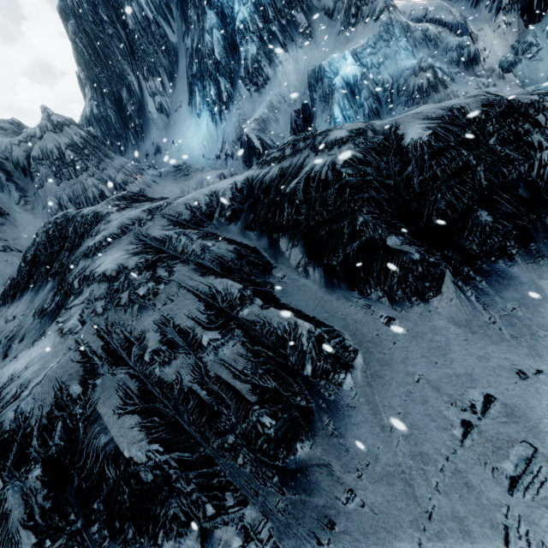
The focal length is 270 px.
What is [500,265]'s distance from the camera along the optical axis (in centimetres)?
348

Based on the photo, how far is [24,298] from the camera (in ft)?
25.1

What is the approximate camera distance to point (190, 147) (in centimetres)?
2155

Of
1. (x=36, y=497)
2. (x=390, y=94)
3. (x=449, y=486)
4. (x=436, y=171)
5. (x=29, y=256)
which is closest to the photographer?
(x=449, y=486)

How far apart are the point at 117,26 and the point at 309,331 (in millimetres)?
33844

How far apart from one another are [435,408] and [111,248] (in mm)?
5969

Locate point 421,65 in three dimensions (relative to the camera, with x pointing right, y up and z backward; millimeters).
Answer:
(5311, 7496, -9852)

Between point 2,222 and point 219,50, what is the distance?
646 inches

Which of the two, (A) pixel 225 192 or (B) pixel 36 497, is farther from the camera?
(A) pixel 225 192

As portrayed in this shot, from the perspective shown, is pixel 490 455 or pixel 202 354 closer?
pixel 490 455

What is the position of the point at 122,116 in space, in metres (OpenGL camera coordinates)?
(-14.26, 14.91, -25.86)

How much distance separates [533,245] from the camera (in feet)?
11.3

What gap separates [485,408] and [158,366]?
3.44 m

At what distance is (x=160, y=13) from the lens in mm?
23609

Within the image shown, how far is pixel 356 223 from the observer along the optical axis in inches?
163

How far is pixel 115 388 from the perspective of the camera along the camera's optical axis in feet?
10.7

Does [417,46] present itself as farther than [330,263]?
Yes

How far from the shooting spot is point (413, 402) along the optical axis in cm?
272

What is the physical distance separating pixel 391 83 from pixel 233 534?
14.2 meters

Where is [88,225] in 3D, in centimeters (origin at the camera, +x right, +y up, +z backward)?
(-517, 135, -765)

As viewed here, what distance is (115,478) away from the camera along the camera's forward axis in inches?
103

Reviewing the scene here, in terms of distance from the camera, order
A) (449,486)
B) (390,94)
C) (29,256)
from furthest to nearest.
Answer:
(390,94) → (29,256) → (449,486)

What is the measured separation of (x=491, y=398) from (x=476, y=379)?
193 millimetres
